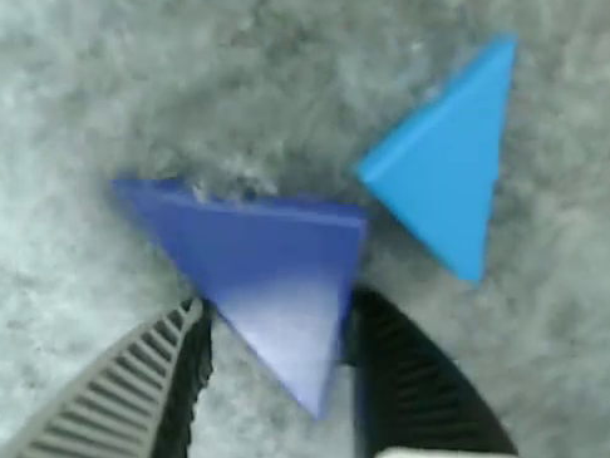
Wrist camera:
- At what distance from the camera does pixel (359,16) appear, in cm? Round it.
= 10
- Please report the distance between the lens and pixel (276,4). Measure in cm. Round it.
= 10
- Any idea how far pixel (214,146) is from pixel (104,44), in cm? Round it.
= 3
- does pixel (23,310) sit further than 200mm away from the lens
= Nope
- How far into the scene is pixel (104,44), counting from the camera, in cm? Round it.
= 10
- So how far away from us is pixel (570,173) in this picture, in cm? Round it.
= 12
